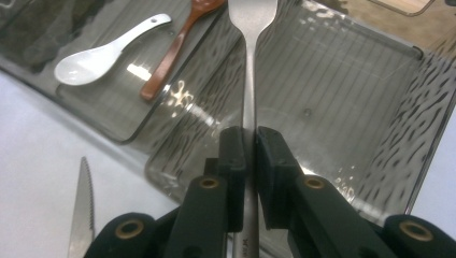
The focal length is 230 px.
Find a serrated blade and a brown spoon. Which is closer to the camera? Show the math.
Serrated blade: at (81, 237), depth: about 21.4 cm
Brown spoon: at (158, 74), depth: about 24.8 cm
Depths: 21.4 < 24.8
Closer to the camera: serrated blade
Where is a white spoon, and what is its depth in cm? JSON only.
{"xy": [81, 68], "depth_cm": 24.4}
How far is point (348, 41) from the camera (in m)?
0.263
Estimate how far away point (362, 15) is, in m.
0.260
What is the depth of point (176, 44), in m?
0.257
